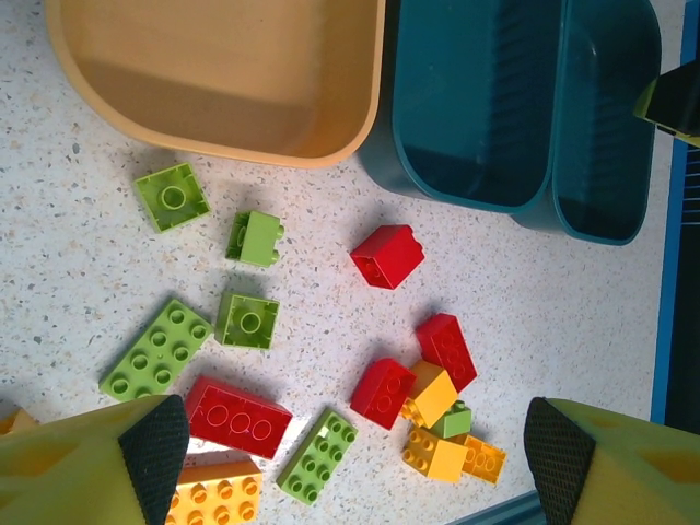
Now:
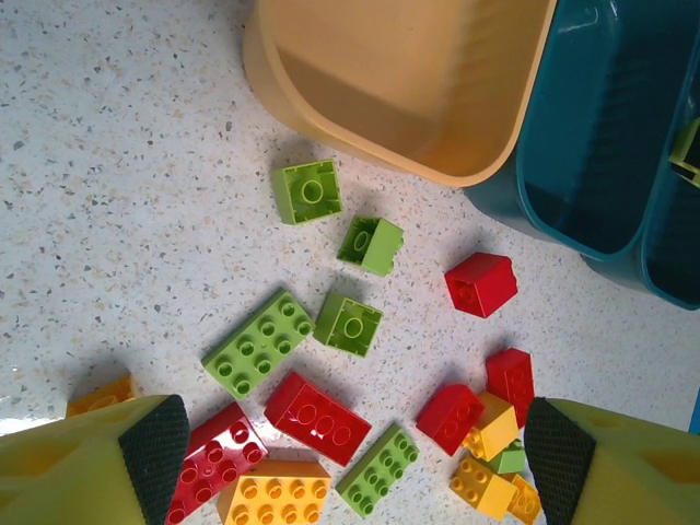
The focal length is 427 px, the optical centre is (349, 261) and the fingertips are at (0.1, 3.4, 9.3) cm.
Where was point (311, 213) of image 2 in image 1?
[177, 219]
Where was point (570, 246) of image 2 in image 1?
[473, 207]
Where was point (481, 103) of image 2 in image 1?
[343, 79]
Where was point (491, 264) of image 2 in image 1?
[390, 236]
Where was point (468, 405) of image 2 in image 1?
[398, 377]
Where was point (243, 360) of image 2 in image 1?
[138, 374]
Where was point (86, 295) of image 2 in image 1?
out of view
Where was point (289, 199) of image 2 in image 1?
[148, 208]
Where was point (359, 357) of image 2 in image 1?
[268, 350]
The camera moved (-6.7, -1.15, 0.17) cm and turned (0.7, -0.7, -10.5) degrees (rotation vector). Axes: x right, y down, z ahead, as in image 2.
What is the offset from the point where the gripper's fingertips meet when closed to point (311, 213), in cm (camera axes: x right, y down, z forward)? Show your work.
Same point in image 1: (177, 219)
Lens distortion: small
Corrected for the turn = (177, 219) rotated by (-0.7, 0.7, 10.5) degrees = (193, 194)
Shift in x = 193 - 311 = -118 px
Pixels from centre = 193 - 349 = -156 px
Depth = (focal length * move right - pixels from centre * move ahead) / shift = (427 * (-6.7) - (-156) * 0.17) / (-118) = (-2860.9 - (-26.52)) / (-118) = -2834.38 / (-118) = 24.0 cm
Right of the camera = (x - centre x) * depth / focal length = (311 - 349) * 24.0 / 427 = -2.1 cm
Down from the camera = (y - centre y) * depth / focal length = (213 - 261) * 24.0 / 427 = -2.7 cm
Offset = (right, down, depth) - fingertips = (-2.1, -2.7, 24.0) - (0.1, 3.4, 9.3) = (-2.2, -6.1, 14.7) cm
Would the fingertips close on that exact spot? no
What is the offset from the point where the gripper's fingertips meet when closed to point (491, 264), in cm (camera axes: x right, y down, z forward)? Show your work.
Same point in image 1: (390, 236)
Lens distortion: small
Corrected for the turn = (390, 236) rotated by (-0.7, 0.7, 10.5) degrees = (399, 250)
Shift in x = 399 - 491 = -92 px
Pixels from centre = 399 - 349 = 50 px
Depth = (focal length * move right - pixels from centre * move ahead) / shift = (427 * (-6.7) - 50 * 0.17) / (-92) = (-2860.9 - 8.5) / (-92) = -2869.4 / (-92) = 31.2 cm
Right of the camera = (x - centre x) * depth / focal length = (491 - 349) * 31.2 / 427 = 10.4 cm
Down from the camera = (y - centre y) * depth / focal length = (264 - 261) * 31.2 / 427 = 0.2 cm
Offset = (right, down, depth) - fingertips = (10.4, 0.2, 31.2) - (0.1, 3.4, 9.3) = (10.3, -3.2, 21.9) cm
Would the fingertips close on that exact spot? no
